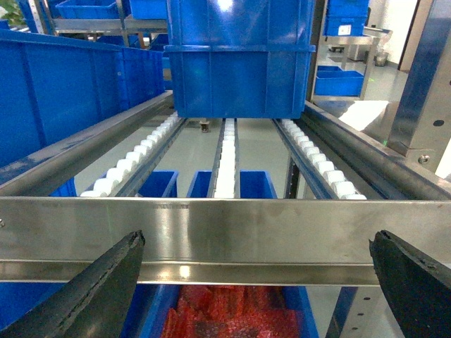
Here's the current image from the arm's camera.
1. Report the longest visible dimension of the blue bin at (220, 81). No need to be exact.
approximately 13 in
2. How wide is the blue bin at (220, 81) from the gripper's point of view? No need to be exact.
approximately 6 in
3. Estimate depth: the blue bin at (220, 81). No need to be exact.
approximately 27 in
